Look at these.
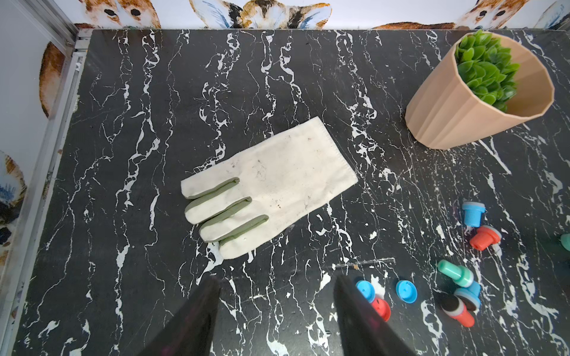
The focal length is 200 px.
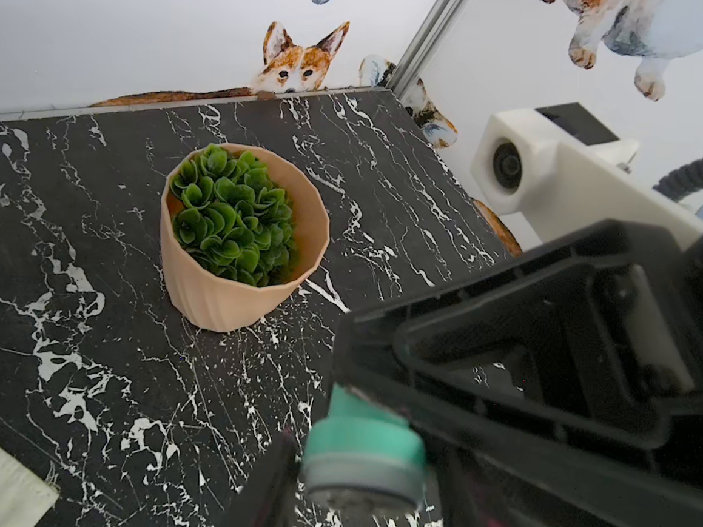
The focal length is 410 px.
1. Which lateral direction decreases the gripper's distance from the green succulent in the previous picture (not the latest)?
right
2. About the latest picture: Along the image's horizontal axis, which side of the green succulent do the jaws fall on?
right
